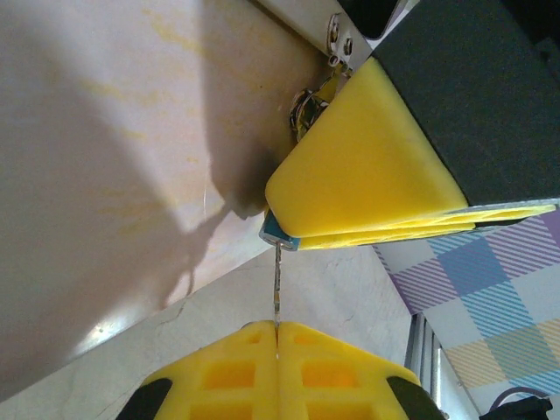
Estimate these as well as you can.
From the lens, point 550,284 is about 22.4 inches away.
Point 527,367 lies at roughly 24.1 inches from the camera.
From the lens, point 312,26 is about 3.1 inches away.
